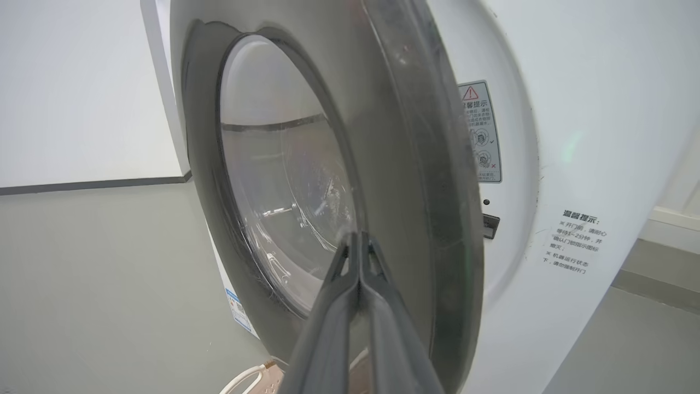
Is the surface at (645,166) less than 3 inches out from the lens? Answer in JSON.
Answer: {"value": false}
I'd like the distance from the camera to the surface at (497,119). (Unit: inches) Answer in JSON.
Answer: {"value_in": 7.1}
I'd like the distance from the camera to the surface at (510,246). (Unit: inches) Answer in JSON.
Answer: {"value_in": 8.0}
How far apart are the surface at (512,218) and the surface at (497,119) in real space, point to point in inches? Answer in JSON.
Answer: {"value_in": 2.8}
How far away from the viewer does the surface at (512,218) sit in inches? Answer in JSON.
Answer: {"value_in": 7.7}
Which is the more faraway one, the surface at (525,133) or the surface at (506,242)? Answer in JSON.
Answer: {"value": "surface at (506,242)"}
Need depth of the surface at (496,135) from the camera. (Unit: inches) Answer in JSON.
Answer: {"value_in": 7.3}
